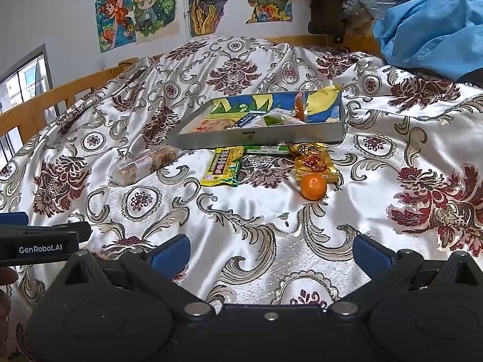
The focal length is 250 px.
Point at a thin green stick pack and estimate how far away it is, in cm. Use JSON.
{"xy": [267, 149], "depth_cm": 43.6}
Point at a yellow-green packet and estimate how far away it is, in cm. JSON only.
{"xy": [223, 167], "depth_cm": 39.7}
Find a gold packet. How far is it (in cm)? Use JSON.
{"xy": [314, 163], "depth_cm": 37.2}
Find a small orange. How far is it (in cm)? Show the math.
Position in the image: (313, 187)
Edge pixels: (300, 189), (326, 185)
Span in the image = sqrt((326 - 300)^2 + (189 - 185)^2) = 26 px
Physical span ≈ 3.4 cm
Distance = focal length * physical span / span in the image = 250 * 3.4 / 26 = 32.7 cm
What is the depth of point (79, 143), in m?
0.458
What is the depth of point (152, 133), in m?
0.546
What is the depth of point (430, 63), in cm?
41.9
